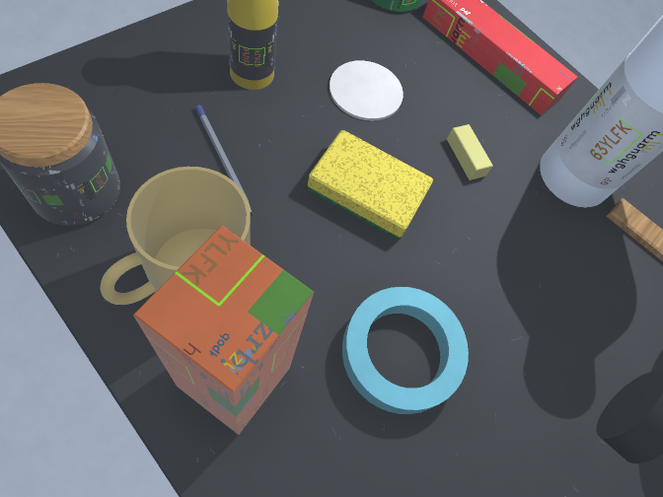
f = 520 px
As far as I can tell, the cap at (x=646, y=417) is 30.3cm from the camera.
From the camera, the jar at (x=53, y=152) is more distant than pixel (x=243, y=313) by 12.0cm.
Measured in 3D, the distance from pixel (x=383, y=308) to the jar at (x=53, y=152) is 29.9cm.
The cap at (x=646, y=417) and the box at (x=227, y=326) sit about 25.0cm from each other.
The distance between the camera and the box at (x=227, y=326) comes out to 27.8cm.
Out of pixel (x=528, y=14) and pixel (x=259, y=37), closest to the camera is pixel (x=259, y=37).
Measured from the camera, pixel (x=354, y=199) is 52.0cm away.
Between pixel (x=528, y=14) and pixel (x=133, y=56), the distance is 167.0cm.
